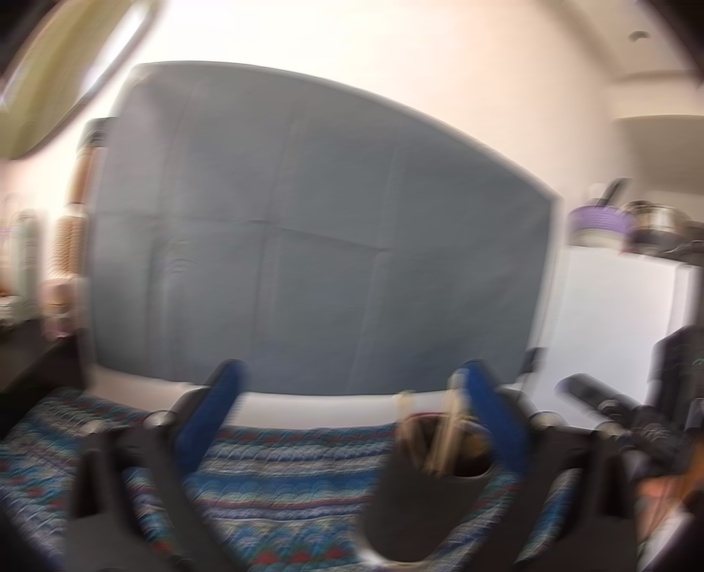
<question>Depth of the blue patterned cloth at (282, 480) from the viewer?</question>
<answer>The camera sees the blue patterned cloth at (282, 480) at a depth of 11.1 in.</answer>
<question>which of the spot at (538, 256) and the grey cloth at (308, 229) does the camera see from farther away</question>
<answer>Of the spot at (538, 256) and the grey cloth at (308, 229), the one sitting further away is the spot at (538, 256).</answer>
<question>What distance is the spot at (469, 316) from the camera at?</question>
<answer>The spot at (469, 316) sits 23.4 in from the camera.</answer>
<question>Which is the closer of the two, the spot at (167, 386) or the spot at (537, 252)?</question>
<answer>Comparing how far the spot at (167, 386) and the spot at (537, 252) are from the camera, the nearer is the spot at (167, 386).</answer>
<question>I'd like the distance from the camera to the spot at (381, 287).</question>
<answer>Measured from the camera, the spot at (381, 287) is 19.9 in away.</answer>
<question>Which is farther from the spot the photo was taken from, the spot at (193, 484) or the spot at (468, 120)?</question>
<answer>Of the spot at (193, 484) and the spot at (468, 120), the one farther from the camera is the spot at (468, 120).</answer>
